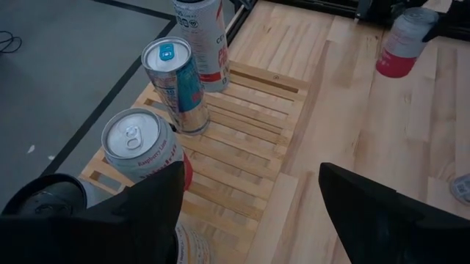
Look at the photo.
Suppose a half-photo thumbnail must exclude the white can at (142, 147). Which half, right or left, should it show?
Right

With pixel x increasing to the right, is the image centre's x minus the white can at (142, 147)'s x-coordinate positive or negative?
Positive

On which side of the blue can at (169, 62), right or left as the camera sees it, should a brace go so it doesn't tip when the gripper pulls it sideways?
Right

